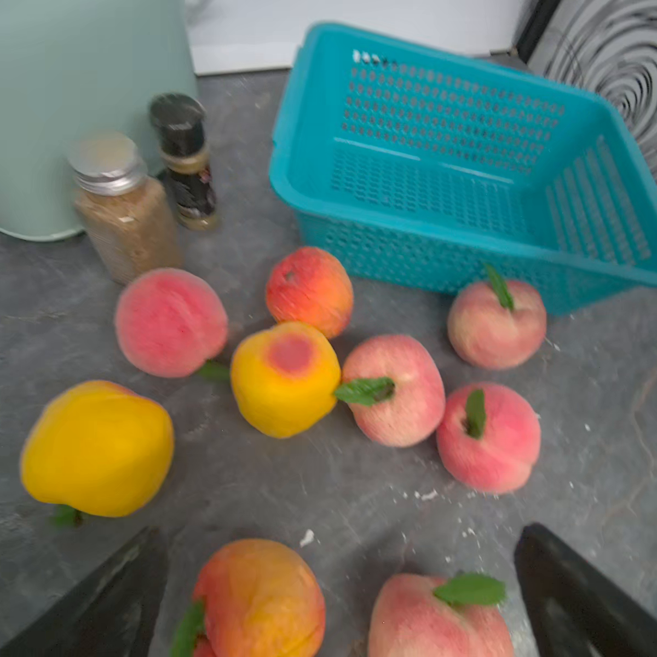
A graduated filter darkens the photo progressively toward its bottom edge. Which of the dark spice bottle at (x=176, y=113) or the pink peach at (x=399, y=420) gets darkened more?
the pink peach

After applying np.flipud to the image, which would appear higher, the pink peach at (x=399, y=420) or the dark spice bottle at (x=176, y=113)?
the pink peach

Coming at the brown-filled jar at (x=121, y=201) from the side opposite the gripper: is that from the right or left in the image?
left

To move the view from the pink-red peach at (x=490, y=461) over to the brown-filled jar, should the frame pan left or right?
left

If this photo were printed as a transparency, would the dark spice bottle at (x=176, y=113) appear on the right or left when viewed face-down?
right

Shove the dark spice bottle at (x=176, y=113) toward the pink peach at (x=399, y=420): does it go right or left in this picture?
right

